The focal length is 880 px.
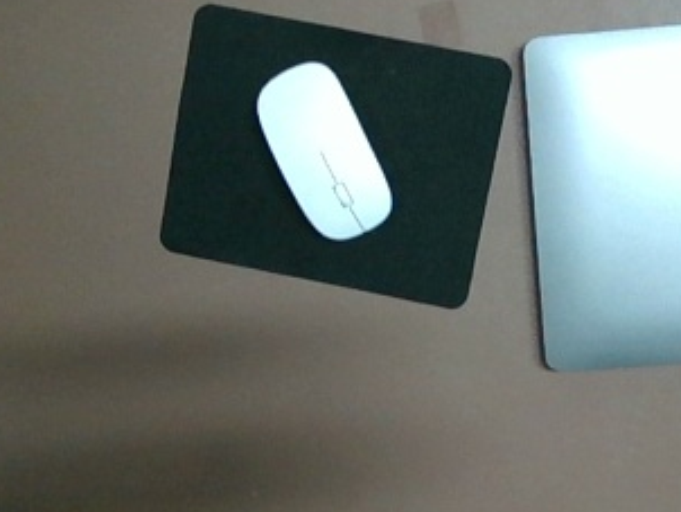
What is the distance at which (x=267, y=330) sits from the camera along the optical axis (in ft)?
1.931

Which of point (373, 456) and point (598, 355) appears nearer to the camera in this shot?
point (598, 355)

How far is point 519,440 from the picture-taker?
56.5cm

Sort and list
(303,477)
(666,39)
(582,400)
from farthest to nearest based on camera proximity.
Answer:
(303,477), (582,400), (666,39)

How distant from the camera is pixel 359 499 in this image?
0.589 meters

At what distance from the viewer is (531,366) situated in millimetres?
558

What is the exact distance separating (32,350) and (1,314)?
3.2 centimetres

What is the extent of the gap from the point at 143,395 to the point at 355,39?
0.907 ft

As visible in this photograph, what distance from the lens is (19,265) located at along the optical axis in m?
0.615

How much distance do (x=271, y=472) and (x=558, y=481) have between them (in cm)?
19.2

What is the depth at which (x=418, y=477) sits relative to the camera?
0.580 metres

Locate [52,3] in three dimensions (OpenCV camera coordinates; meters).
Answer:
(-0.183, -0.163, 0.591)

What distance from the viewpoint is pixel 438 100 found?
0.552m

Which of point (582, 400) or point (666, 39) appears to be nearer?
point (666, 39)

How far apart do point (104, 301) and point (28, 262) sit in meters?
0.058

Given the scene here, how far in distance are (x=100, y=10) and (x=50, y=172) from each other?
0.364 feet

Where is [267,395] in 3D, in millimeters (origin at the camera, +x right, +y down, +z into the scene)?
(-47, 94, 593)

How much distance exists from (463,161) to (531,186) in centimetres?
4.6

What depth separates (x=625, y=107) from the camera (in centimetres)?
52.4

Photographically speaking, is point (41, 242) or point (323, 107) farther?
point (41, 242)

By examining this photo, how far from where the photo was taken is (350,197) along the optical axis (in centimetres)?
54.9

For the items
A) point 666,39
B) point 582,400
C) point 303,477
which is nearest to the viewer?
point 666,39

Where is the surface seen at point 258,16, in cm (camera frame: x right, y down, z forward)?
(-5.1, -15.2, 56.7)
